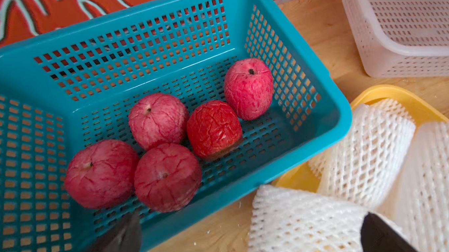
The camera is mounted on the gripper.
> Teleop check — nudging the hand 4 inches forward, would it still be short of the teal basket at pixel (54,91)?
Yes
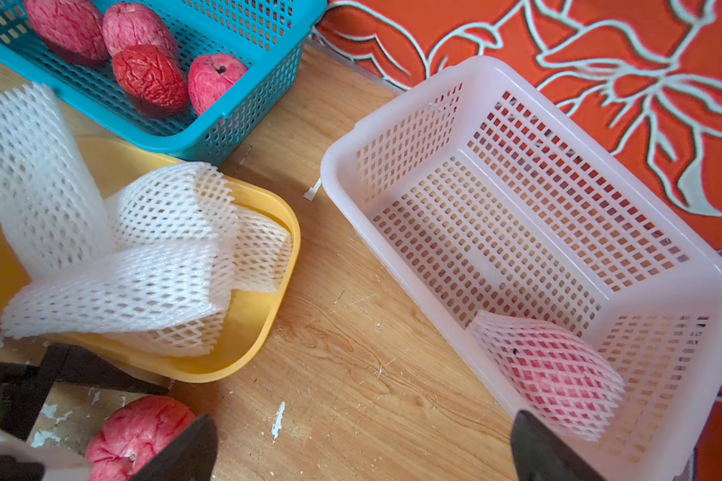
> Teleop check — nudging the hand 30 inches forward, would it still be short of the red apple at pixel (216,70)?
No
